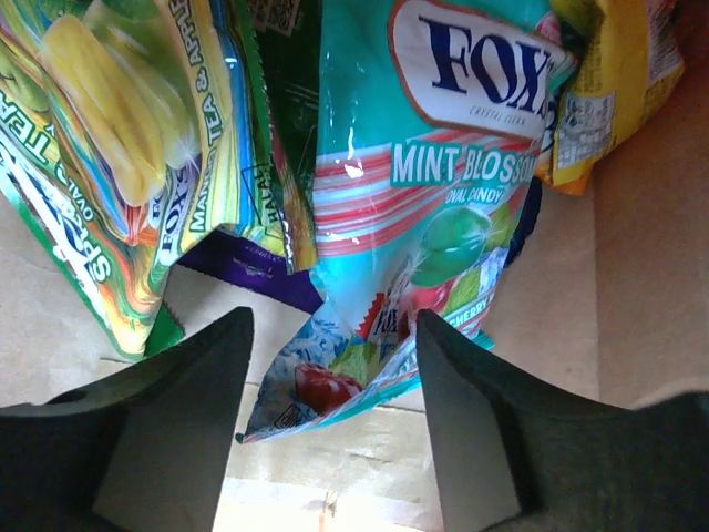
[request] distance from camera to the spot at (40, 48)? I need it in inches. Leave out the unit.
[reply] 4.7
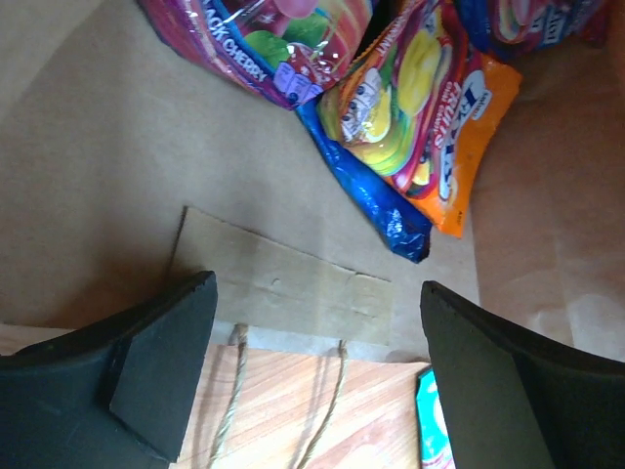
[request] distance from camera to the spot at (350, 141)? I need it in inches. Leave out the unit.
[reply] 7.4
